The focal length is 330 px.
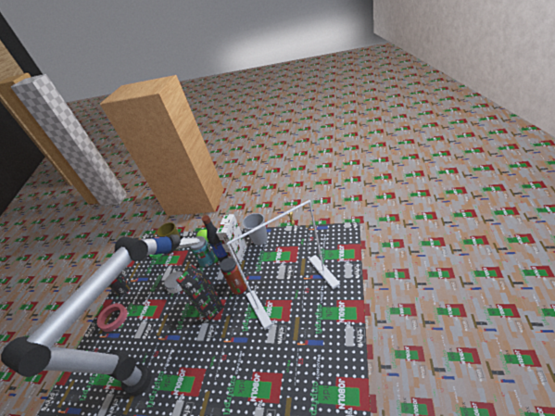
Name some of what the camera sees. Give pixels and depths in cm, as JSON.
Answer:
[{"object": "bottle", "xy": [214, 239], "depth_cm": 124.5}, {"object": "cup", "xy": [253, 221], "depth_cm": 137.4}]

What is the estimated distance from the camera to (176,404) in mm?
958

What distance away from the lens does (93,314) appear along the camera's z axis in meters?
2.182

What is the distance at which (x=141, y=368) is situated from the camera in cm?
103.1

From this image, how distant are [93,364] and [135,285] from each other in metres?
0.517

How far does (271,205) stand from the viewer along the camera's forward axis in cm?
262.4

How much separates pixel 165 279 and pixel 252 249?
0.364 m

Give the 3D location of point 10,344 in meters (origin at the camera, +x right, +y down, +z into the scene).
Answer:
(-0.593, 0.303, 0.722)

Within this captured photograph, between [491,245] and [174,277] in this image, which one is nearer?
[174,277]

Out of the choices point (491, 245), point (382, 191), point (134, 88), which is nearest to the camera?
point (491, 245)

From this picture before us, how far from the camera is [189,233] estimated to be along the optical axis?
152.3 cm

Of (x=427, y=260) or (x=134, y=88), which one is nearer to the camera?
(x=427, y=260)

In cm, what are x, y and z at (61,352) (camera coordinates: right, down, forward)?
(-52.0, 34.9, 78.3)

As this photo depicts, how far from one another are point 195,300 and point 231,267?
6.22 inches

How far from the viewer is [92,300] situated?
33.61 inches

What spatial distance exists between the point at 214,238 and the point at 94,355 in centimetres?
53.1

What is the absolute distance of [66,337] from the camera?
2.086 m

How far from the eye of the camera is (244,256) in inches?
52.85
